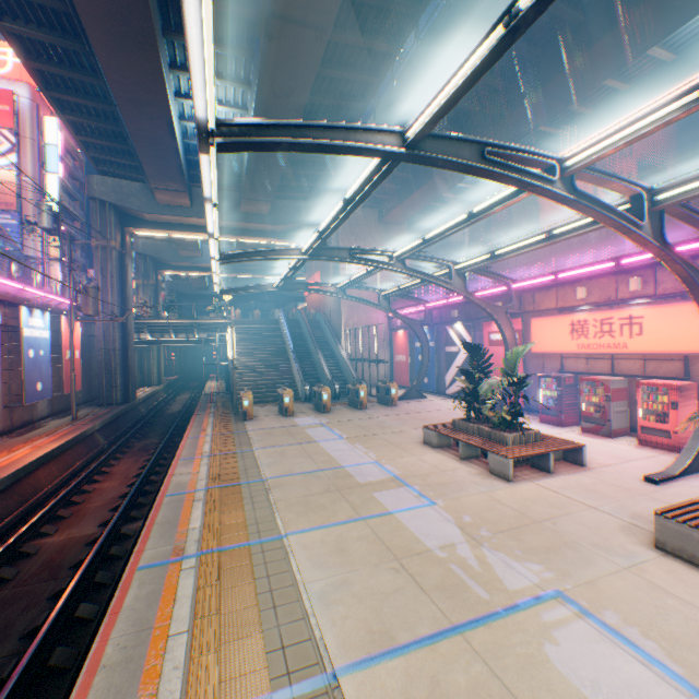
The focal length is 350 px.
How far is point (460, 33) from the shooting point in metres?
14.0

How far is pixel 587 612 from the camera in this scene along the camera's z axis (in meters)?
4.37

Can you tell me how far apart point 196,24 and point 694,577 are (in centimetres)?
907

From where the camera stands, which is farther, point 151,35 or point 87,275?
point 87,275

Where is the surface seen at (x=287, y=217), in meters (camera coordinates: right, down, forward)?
(-4.85, -10.34, 27.47)

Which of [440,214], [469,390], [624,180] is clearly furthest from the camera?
[440,214]

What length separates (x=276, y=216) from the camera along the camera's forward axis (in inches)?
1070

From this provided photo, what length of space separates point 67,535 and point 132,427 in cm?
1558

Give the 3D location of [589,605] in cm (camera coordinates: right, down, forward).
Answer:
(307, 328, 448)

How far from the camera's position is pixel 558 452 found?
997 centimetres

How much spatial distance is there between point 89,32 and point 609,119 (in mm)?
22035

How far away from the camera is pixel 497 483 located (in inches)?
334

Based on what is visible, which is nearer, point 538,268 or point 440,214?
point 538,268

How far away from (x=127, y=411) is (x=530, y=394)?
24.6 m

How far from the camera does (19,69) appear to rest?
39.8 m

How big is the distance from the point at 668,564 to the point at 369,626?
15.3 feet

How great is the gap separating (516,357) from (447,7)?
1527cm

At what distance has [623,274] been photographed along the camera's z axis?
1245 cm

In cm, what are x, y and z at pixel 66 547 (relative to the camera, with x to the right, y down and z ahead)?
(-691, 483, 852)

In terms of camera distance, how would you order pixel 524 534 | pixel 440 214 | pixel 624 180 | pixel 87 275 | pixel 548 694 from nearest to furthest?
pixel 548 694
pixel 524 534
pixel 624 180
pixel 440 214
pixel 87 275

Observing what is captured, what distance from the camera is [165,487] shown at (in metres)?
8.95

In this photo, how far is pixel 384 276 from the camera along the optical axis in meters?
29.9

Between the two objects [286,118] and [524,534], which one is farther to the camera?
[286,118]
